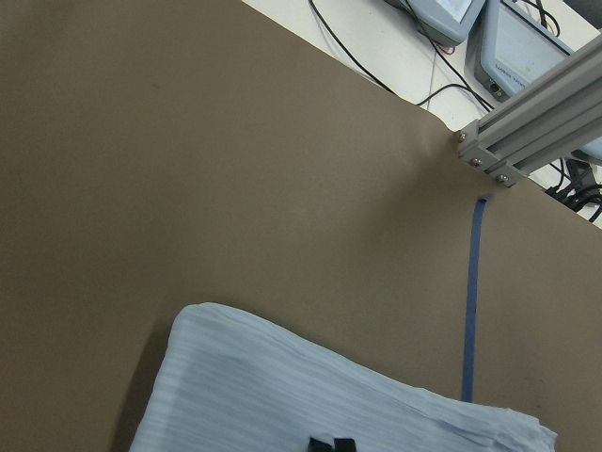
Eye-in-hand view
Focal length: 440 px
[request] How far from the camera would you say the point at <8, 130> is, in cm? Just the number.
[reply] 23.3
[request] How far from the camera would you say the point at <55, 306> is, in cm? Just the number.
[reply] 21.3
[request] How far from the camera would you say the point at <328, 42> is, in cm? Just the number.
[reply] 54.1
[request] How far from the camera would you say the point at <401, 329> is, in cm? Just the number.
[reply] 30.2
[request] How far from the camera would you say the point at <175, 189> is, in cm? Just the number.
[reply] 26.4
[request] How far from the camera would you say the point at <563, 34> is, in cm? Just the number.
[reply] 85.9
